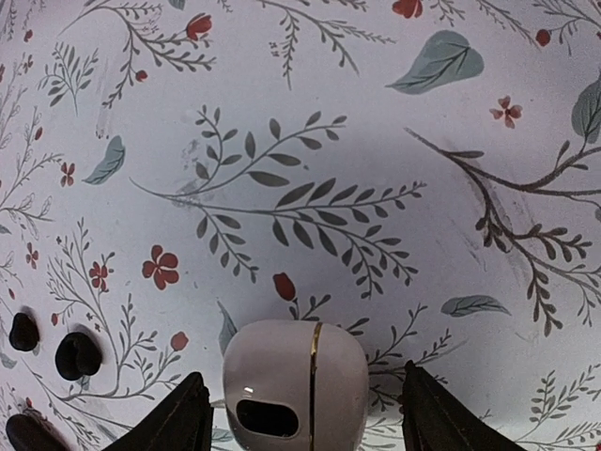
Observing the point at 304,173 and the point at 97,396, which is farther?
the point at 97,396

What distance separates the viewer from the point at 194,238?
10.7cm

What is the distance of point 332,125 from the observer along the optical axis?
96mm

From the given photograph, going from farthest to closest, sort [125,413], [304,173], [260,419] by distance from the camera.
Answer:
[125,413] → [304,173] → [260,419]

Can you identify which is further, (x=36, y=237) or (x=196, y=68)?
(x=36, y=237)

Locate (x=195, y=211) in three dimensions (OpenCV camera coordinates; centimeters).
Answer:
(-3.6, -0.4, 10.6)

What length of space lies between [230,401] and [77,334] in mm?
92

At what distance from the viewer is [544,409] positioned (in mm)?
85

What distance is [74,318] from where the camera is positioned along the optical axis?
4.84 inches

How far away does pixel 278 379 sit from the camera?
0.253 ft

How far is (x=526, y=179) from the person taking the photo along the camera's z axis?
0.085 metres

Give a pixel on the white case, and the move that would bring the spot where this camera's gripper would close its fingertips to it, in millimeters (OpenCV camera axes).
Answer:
(282, 376), offset (-6, -13, -16)

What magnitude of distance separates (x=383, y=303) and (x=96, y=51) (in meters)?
0.162

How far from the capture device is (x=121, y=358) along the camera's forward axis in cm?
11.8

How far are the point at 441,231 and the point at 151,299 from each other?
0.106 meters

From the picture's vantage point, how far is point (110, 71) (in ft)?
0.369

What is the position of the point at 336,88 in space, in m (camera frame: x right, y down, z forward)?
(0.011, -0.043, 0.095)

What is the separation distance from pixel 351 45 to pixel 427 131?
3.7 centimetres
